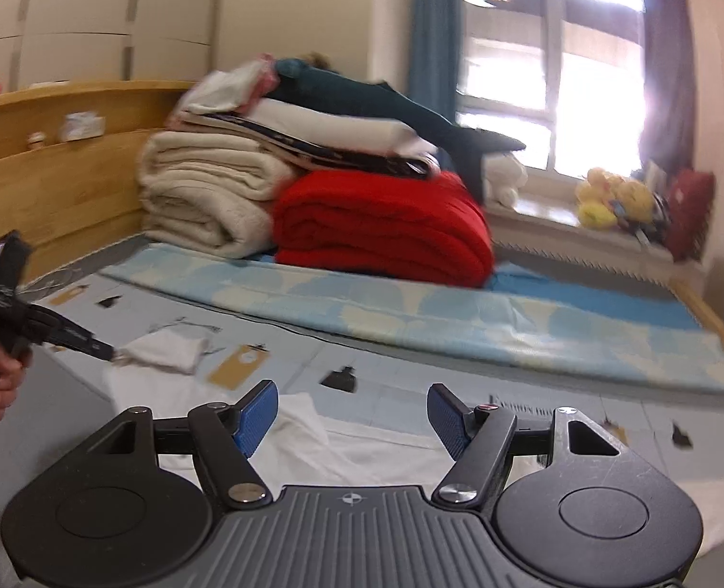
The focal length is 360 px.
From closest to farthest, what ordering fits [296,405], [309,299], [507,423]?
[507,423]
[296,405]
[309,299]

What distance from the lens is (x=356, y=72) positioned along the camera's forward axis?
1.200m

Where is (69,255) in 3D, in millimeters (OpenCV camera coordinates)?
(-968, -138, 891)

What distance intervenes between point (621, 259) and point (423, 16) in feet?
5.090

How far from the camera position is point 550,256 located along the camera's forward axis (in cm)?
118.3

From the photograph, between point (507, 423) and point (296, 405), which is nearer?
point (507, 423)

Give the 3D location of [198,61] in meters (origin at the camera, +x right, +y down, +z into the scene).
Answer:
(-0.731, -1.068, 1.250)

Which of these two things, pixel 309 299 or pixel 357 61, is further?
pixel 357 61

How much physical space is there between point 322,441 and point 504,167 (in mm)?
1192

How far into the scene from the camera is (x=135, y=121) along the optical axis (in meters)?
1.008

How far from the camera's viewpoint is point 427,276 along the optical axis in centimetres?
87.2

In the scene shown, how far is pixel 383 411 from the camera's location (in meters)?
0.501

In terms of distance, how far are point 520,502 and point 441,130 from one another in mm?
1007

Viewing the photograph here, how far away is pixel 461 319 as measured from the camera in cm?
73.8

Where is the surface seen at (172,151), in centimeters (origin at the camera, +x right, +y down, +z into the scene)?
(-63.4, -48.6, 102.1)

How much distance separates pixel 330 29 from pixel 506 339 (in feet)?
4.319

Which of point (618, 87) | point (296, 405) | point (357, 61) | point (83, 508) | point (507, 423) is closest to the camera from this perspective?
point (83, 508)

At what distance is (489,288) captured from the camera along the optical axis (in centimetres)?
86.8

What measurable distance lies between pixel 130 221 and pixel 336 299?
0.910 meters

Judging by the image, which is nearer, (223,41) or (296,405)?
(296,405)

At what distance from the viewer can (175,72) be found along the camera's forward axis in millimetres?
1156

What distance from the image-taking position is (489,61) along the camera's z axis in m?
1.679

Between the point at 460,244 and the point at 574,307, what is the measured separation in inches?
14.12
